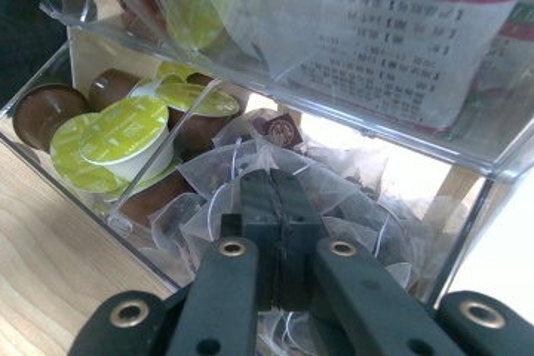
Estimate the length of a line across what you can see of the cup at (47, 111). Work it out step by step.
True size ≈ 4.9 cm
Edges: (20, 138), (72, 88)
Apparent size = √((72 - 20)² + (138 - 88)²) = 72 px
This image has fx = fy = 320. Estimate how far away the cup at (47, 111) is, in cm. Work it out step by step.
Depth = focal length × true size / apparent size = 320 × 4.9 / 72 = 21.8 cm
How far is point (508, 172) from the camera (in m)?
0.098
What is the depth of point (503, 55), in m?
0.072
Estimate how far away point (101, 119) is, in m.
0.188
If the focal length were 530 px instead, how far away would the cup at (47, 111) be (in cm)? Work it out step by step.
Depth = focal length × true size / apparent size = 530 × 4.9 / 72 = 36.1 cm
